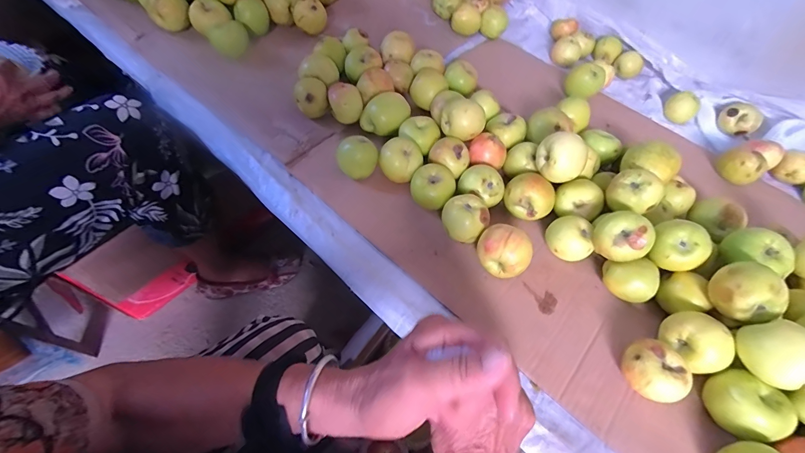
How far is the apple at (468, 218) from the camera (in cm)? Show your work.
Edge pixels: (466, 193), (466, 243)
Physical size ≈ 6.6 cm
Apparent size = 243 - 193 = 50 px
Focal length ≈ 360 px
Distance = focal length * physical size / apparent size = 360 * 6.6 / 50 = 47.5 cm
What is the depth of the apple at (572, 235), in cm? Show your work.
Edge pixels: (544, 238), (591, 238)
Physical size ≈ 6.2 cm
Apparent size = 591 - 544 = 47 px
Distance = focal length * physical size / apparent size = 360 * 6.2 / 47 = 47.5 cm
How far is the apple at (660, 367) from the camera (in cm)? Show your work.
Edge pixels: (621, 372), (690, 372)
Physical size ≈ 7.6 cm
Apparent size = 690 - 621 = 69 px
Distance = focal length * physical size / apparent size = 360 * 7.6 / 69 = 39.7 cm
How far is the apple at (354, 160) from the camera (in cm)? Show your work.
Edge pixels: (356, 135), (356, 180)
Physical size ≈ 6.5 cm
Apparent size = 180 - 135 = 45 px
Distance = focal length * physical size / apparent size = 360 * 6.5 / 45 = 52.0 cm
